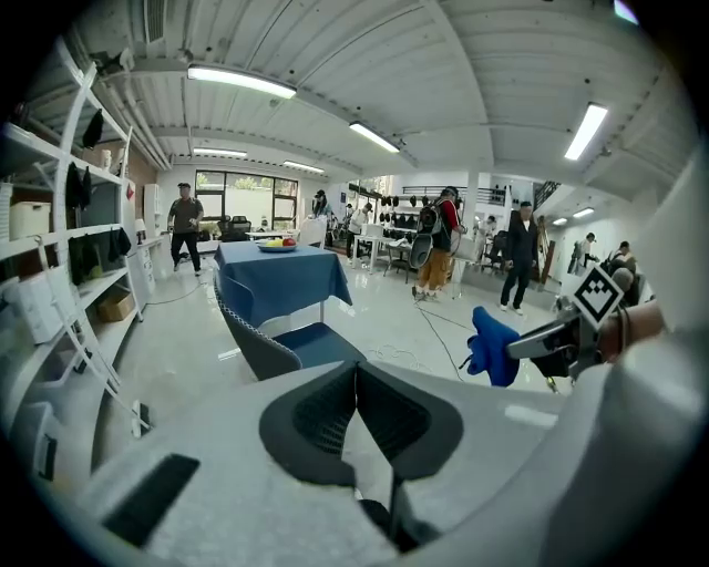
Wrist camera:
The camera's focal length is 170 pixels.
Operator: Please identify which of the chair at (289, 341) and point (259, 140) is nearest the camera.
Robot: the chair at (289, 341)
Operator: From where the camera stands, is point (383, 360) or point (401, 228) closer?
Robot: point (383, 360)
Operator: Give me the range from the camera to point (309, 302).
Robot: ~97.5 centimetres
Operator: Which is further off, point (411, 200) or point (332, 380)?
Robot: point (411, 200)
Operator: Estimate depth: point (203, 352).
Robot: ~102.0 centimetres
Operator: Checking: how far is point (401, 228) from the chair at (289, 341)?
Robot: ~382.8 centimetres
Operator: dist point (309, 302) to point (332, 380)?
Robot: ~93.2 centimetres
